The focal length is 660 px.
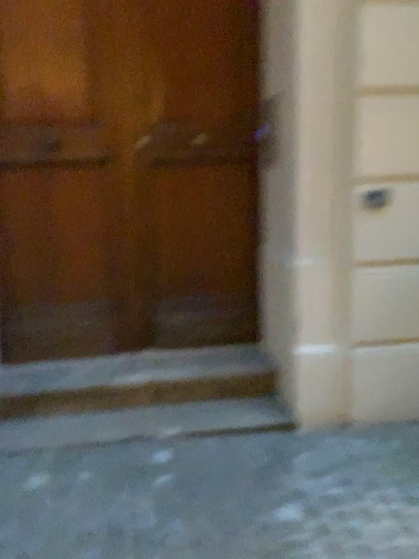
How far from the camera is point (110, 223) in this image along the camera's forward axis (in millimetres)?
3334

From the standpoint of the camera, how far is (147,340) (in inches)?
137

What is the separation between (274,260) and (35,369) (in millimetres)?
1265

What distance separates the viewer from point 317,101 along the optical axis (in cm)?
287

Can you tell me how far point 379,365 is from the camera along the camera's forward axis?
3134 mm

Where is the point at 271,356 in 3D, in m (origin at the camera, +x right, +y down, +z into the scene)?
(0.31, 0.39, 3.40)

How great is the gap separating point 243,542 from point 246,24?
2.39 metres

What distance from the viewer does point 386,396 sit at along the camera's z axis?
124 inches

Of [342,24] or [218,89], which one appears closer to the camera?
[342,24]

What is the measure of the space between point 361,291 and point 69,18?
1.88 meters

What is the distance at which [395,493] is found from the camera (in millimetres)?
2568

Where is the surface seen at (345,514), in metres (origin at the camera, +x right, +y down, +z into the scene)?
(0.48, 0.84, 2.42)

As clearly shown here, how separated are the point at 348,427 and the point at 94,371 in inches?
48.3

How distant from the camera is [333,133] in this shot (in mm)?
2911

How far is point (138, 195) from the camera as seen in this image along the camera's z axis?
3333 mm

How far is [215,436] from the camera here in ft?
9.78

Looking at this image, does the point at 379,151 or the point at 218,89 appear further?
the point at 218,89

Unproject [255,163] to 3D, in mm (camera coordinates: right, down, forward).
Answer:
(240, -598, 3423)

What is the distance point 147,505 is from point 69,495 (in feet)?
0.97

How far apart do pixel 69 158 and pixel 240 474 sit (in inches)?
66.1
